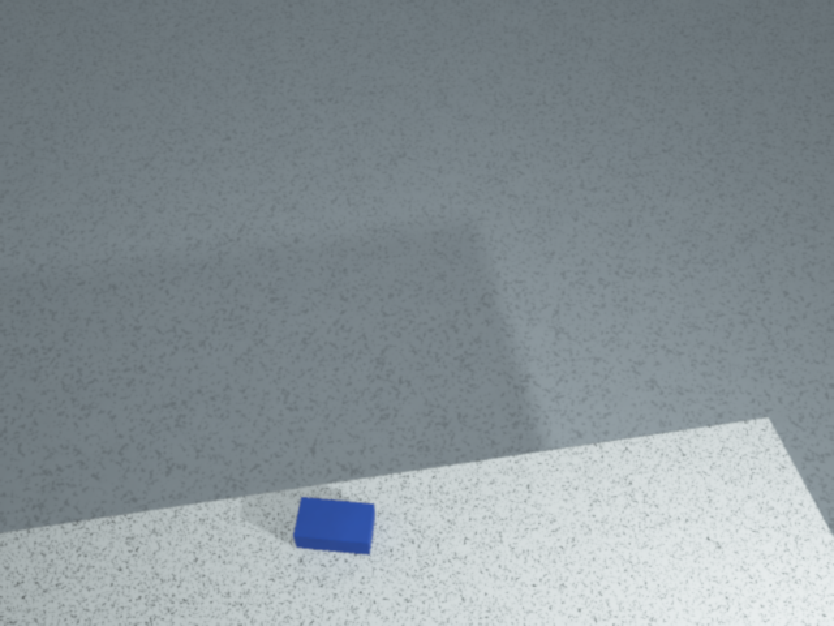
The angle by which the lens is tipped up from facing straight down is 39 deg.
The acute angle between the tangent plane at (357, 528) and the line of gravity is 90 deg.
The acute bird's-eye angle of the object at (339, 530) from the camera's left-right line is 6 deg.
